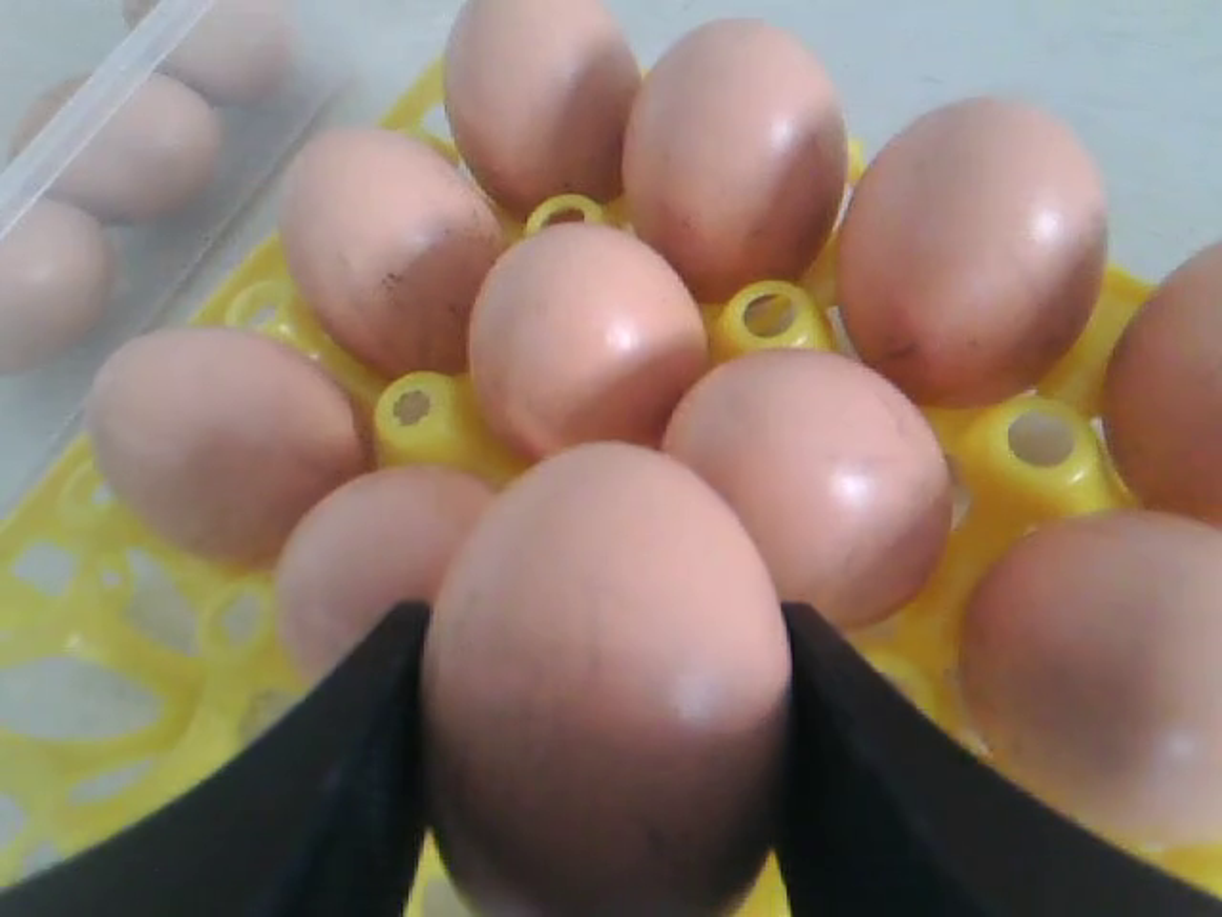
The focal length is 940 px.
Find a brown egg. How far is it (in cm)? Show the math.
Position in the image: (608, 669)
Opposite edges: (424, 681), (789, 681)
Apparent size = 789 - 424 = 365 px
Physical size: about 3.8 cm
Depth = focal length * physical size / apparent size = 940 * 3.8 / 365 = 9.8 cm
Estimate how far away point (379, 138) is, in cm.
18.2
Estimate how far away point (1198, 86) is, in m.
0.225
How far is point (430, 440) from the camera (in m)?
0.173
